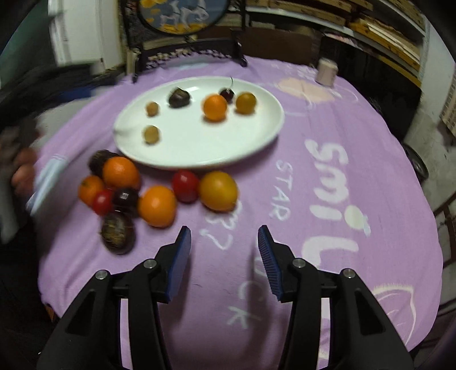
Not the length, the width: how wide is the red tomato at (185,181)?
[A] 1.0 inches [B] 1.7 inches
[A] 1.0 inches
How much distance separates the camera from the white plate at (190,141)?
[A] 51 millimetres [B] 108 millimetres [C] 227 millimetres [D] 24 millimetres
[C] 227 millimetres
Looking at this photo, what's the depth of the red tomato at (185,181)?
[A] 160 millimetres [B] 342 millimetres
[A] 160 millimetres
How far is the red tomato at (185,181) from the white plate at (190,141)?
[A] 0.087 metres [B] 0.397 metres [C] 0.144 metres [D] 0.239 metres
[A] 0.087 metres
